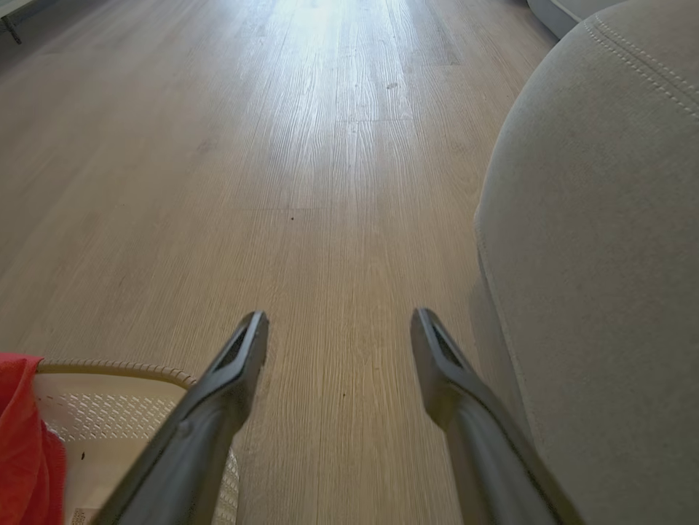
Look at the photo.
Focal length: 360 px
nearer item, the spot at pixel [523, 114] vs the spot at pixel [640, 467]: the spot at pixel [640, 467]
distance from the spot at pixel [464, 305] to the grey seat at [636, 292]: 12.0 inches
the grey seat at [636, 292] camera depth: 7.7 inches
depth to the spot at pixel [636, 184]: 7.9 inches
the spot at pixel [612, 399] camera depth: 8.3 inches
